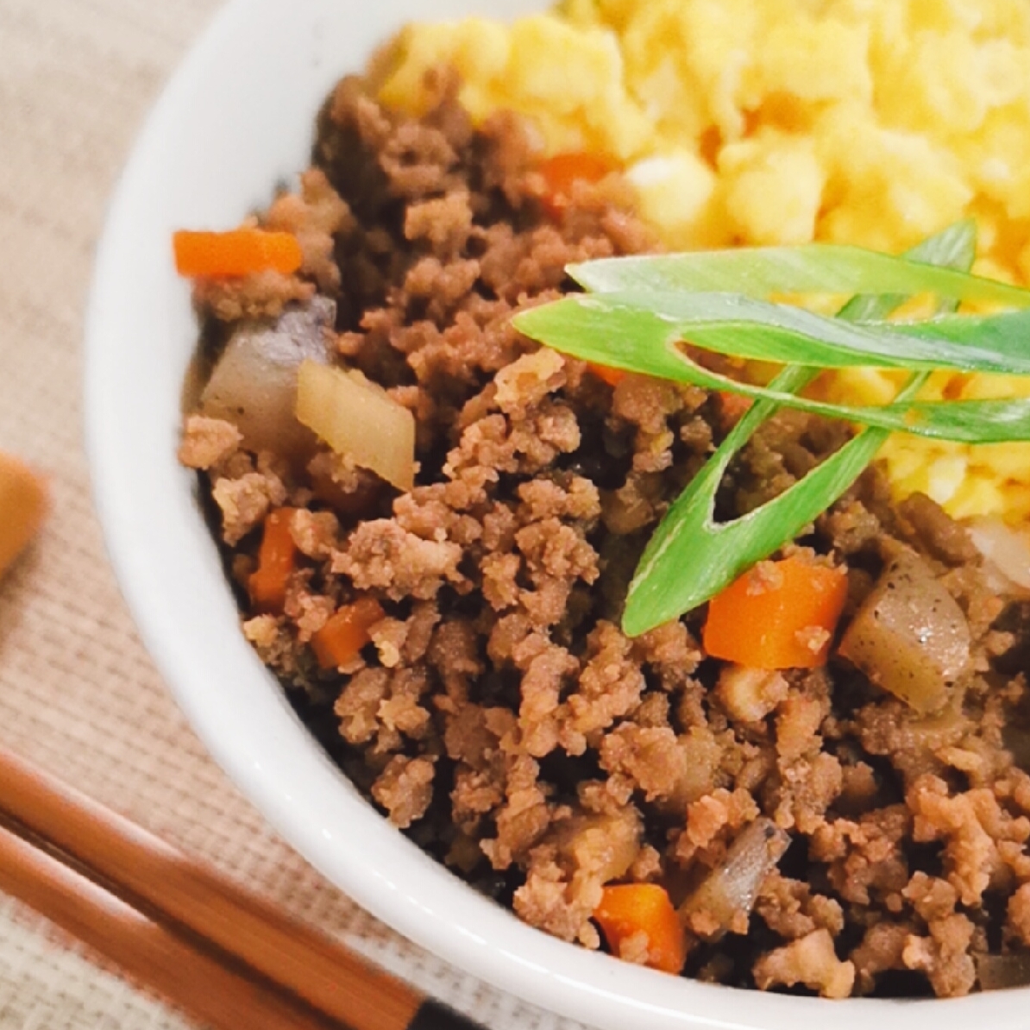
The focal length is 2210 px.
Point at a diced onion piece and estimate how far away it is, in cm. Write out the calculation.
Position in the image: (911, 636)
Endpoints: (897, 556), (926, 717)
Span in pixels = √((926 − 897)² + (717 − 556)²) = 164 px
Actual span ≈ 1.5 cm
Distance = focal length × actual span ÷ span in pixels = 2210 × 1.5 ÷ 164 = 20.2 cm
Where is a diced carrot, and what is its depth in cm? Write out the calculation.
Position in the image: (778, 615)
Endpoints: (704, 644), (845, 589)
Span in pixels = √((845 − 704)² + (644 − 589)²) = 151 px
Actual span ≈ 1.4 cm
Distance = focal length × actual span ÷ span in pixels = 2210 × 1.4 ÷ 151 = 20.5 cm
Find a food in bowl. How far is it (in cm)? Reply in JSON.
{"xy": [933, 541], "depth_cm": 21.8}
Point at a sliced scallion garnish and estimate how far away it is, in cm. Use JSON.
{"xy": [814, 344], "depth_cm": 20.3}
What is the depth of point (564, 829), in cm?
20.3
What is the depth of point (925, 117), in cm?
24.1
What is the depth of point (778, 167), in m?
0.233
